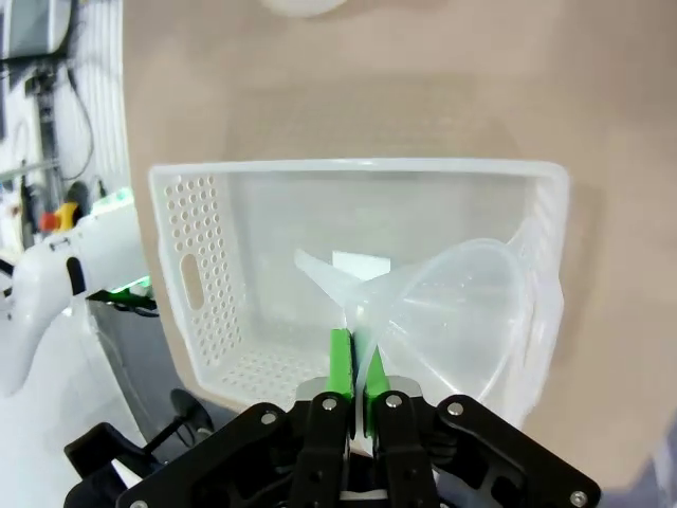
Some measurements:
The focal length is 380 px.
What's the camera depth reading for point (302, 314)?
36.0 cm.

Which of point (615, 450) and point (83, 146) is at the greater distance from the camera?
Point (83, 146).

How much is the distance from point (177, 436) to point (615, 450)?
252.7 cm.

